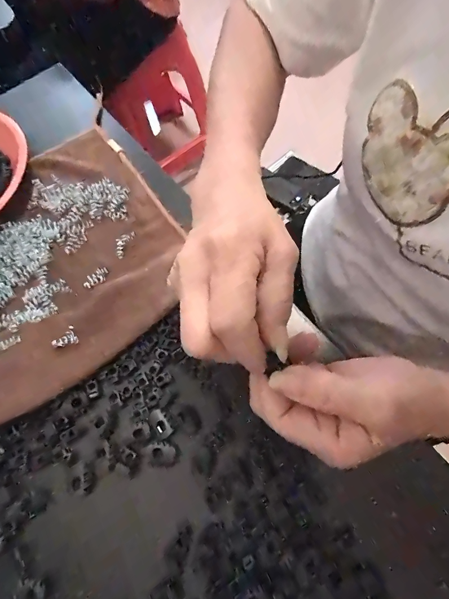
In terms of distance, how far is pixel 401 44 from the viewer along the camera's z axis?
0.678 ft

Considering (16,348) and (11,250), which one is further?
(11,250)

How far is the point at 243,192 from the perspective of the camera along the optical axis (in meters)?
0.22

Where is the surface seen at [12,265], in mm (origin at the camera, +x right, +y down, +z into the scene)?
(-197, -32, 303)

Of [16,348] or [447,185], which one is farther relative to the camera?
[16,348]

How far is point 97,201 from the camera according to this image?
0.32 meters

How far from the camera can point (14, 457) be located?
24.2cm

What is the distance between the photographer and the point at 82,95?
466 millimetres

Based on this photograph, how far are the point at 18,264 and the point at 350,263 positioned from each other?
331 millimetres

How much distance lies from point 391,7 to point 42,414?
0.36 metres

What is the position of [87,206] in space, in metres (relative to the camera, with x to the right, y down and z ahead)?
(-0.136, -0.092, 0.324)

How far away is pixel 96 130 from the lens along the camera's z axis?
0.37 metres

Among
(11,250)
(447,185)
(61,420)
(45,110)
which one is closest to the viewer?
(447,185)

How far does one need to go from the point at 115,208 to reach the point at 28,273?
0.10 m

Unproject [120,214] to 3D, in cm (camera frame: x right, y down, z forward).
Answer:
(-10.1, -8.3, 31.7)

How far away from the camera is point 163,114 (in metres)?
0.45

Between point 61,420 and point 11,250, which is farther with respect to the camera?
point 11,250

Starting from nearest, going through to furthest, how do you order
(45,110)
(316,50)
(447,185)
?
(447,185) → (316,50) → (45,110)

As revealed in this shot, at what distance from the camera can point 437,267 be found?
240 millimetres

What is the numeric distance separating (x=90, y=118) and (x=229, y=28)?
29.2 centimetres

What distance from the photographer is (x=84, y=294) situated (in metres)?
0.29

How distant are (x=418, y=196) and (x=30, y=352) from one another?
319mm

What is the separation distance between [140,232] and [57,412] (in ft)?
0.55
